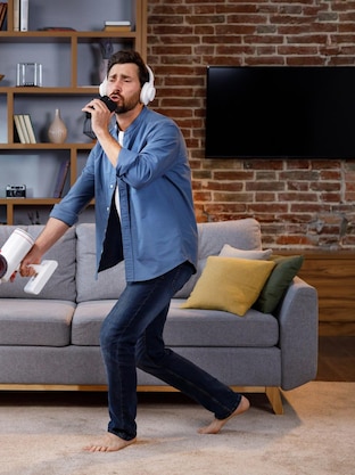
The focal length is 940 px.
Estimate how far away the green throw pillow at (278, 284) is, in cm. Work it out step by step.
Opposite edges: (289, 256), (266, 313)
Physical span ≈ 27.7 cm
Span in the image = √((289 − 266)² + (313 − 256)²) = 61 px
Depth = focal length × physical span ÷ span in the image = 940 × 27.7 ÷ 61 = 426.9 cm
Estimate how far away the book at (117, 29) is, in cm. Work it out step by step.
Opposite edges: (103, 29), (131, 29)
Physical span ≈ 18.2 cm
Span in the image = 131 − 103 = 28 px
Depth = focal length × physical span ÷ span in the image = 940 × 18.2 ÷ 28 = 611.0 cm
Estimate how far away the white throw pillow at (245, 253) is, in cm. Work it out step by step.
Opposite edges: (220, 250), (271, 254)
Physical span ≈ 24.6 cm
Span in the image = √((271 − 220)² + (254 − 250)²) = 51 px
Depth = focal length × physical span ÷ span in the image = 940 × 24.6 ÷ 51 = 453.4 cm
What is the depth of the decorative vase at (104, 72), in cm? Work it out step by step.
Opposite edges: (104, 58), (101, 82)
Physical span ≈ 16.0 cm
Span in the image = √((104 − 101)² + (82 − 58)²) = 24 px
Depth = focal length × physical span ÷ span in the image = 940 × 16.0 ÷ 24 = 626.7 cm
